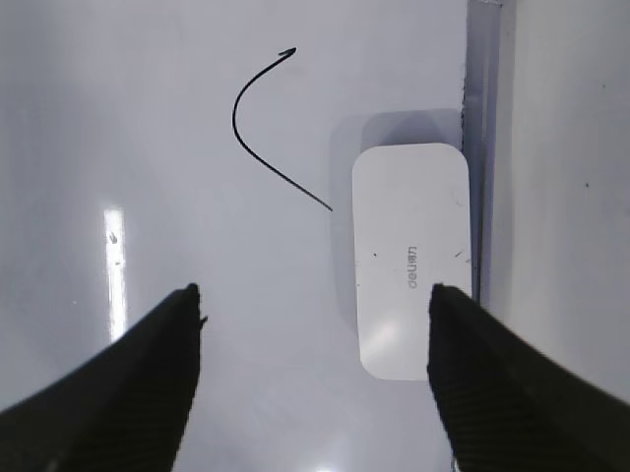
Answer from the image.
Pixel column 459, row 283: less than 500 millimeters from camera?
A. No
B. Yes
B. Yes
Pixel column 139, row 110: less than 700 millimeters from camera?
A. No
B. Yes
B. Yes
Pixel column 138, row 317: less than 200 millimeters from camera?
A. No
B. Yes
A. No
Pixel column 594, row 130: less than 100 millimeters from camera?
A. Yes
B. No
B. No
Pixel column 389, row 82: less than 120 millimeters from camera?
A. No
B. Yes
A. No
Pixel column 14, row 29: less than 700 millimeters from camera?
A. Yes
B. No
A. Yes
